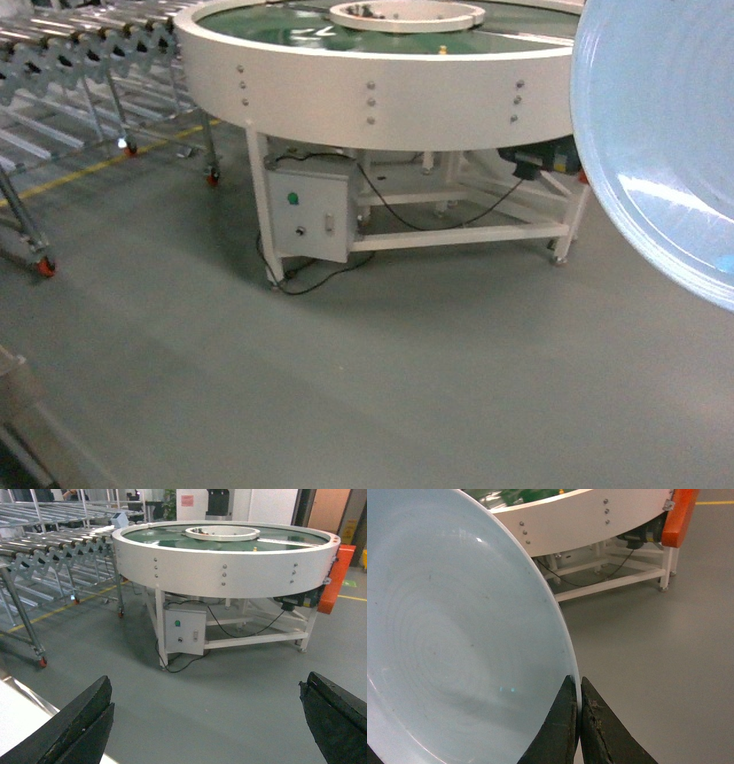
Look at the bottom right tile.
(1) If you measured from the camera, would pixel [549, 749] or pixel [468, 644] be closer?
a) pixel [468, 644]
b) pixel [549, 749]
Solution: b
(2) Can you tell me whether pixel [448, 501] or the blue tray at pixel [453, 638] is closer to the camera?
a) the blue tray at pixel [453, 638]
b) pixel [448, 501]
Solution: b
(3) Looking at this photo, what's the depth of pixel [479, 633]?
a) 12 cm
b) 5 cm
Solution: a
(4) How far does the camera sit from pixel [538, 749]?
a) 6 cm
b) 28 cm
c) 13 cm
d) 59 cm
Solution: a
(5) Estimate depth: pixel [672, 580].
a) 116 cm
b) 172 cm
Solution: b
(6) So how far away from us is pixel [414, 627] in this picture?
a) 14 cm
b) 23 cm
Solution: a
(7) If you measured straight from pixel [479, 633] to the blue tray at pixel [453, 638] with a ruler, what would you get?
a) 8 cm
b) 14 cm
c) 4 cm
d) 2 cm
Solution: d
